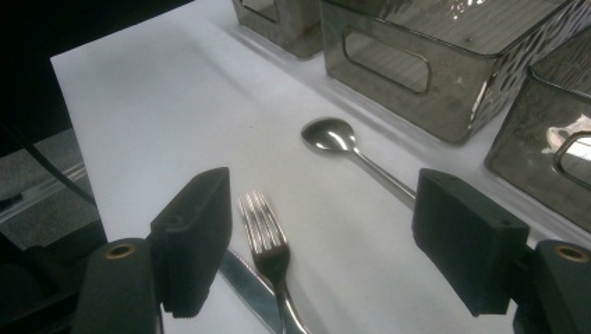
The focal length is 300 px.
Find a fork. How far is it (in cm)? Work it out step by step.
Location: (268, 241)
Edge pixels: (257, 268), (289, 260)
Apparent span = √((289 - 257)² + (268 - 260)²) = 33 px
Actual span ≈ 2.1 cm
Distance = focal length × actual span / apparent span = 300 × 2.1 / 33 = 19.1 cm
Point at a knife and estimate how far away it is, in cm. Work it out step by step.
Location: (251, 288)
Edge pixels: (243, 301), (266, 281)
Apparent span = √((266 - 243)² + (301 - 281)²) = 30 px
Actual span ≈ 1.7 cm
Distance = focal length × actual span / apparent span = 300 × 1.7 / 30 = 17.0 cm
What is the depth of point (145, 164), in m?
0.265
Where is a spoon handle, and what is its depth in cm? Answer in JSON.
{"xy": [400, 187], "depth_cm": 21.1}
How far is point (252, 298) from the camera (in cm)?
17.7
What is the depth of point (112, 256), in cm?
6.2
